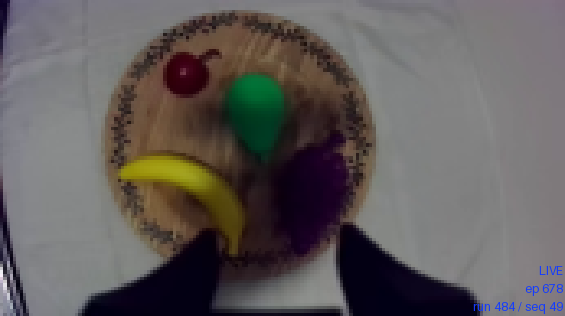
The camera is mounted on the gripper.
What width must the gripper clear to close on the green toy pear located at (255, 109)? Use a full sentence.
The span of the green toy pear located at (255, 109) from edge to edge is 6.4 cm.
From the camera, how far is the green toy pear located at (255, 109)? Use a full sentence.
The depth of the green toy pear located at (255, 109) is 31.8 cm.
